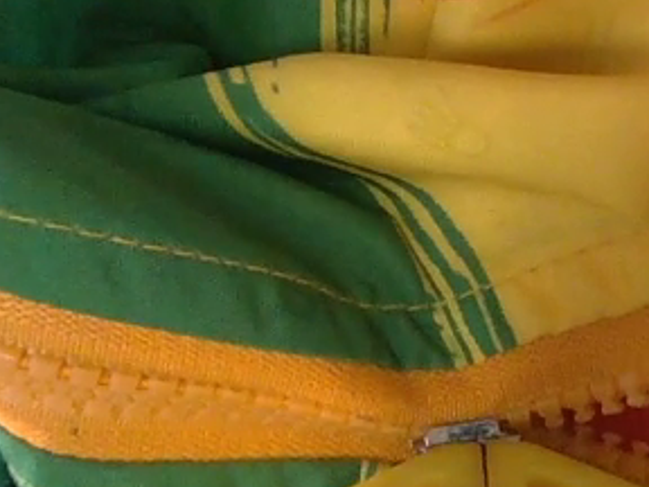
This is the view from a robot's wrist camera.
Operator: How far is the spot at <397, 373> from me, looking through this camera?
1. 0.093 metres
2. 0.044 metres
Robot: 1.
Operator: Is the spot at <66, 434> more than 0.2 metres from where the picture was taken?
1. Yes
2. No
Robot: 2.
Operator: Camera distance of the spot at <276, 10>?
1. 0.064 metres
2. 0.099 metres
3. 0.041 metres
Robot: 2.
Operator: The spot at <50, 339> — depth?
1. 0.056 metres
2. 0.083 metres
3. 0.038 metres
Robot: 2.
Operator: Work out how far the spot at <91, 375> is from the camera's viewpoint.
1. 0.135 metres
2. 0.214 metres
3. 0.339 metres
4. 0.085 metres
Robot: 4.
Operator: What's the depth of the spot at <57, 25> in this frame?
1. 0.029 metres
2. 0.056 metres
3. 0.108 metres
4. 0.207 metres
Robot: 3.
